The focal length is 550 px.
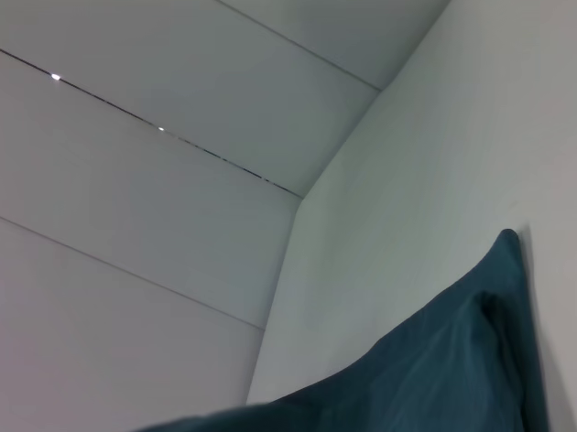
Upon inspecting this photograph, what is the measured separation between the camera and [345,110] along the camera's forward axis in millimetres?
1164

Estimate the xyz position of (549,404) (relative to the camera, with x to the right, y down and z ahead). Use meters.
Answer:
(0.162, 0.117, 0.347)

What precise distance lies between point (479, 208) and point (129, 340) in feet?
2.372

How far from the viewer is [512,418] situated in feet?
1.147

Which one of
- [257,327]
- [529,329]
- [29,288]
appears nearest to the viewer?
[529,329]

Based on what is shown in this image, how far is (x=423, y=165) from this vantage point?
0.725 m

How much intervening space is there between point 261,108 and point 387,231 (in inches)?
22.20

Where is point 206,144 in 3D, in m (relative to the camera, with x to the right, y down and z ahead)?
(-0.193, -0.170, 1.312)

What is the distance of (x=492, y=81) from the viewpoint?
0.645 m

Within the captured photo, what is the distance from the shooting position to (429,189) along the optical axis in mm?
672

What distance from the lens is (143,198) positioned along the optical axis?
47.59 inches

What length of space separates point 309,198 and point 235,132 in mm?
230

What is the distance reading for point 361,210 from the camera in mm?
892

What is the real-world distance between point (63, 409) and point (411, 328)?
646 millimetres

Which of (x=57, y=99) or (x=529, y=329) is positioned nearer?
(x=529, y=329)

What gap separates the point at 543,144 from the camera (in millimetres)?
485

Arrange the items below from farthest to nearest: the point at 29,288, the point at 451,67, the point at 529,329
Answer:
the point at 29,288
the point at 451,67
the point at 529,329

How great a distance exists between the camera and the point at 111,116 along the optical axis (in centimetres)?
126.9

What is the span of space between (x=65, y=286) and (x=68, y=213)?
0.160 metres

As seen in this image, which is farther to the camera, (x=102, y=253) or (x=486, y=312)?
(x=102, y=253)

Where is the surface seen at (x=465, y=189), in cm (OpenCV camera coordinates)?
(18.6, -2.7, 58.3)

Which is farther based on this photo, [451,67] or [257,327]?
[257,327]

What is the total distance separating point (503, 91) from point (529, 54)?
0.146 ft
